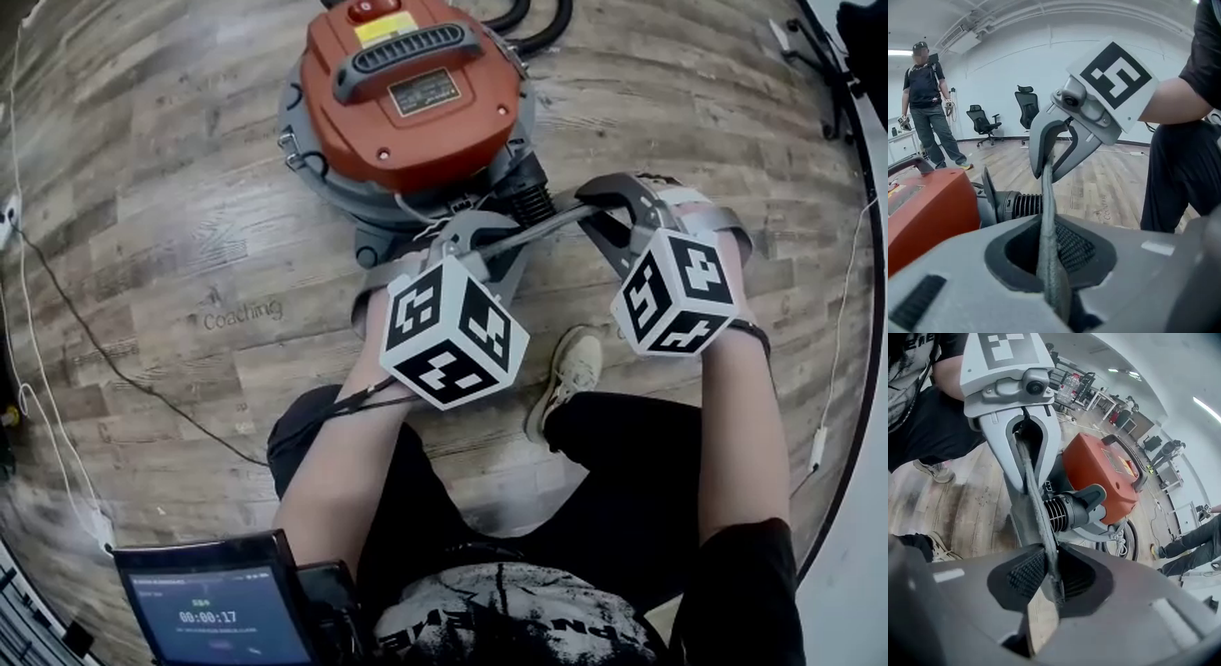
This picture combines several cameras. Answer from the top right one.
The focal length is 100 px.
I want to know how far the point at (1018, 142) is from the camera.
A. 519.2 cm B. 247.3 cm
B
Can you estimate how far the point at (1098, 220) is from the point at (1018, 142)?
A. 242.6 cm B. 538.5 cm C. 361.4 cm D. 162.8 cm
A
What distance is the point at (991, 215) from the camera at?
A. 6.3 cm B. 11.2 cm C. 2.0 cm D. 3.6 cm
B
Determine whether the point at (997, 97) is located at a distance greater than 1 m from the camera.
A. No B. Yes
B
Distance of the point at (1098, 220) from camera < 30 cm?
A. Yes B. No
B
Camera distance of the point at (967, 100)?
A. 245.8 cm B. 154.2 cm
A
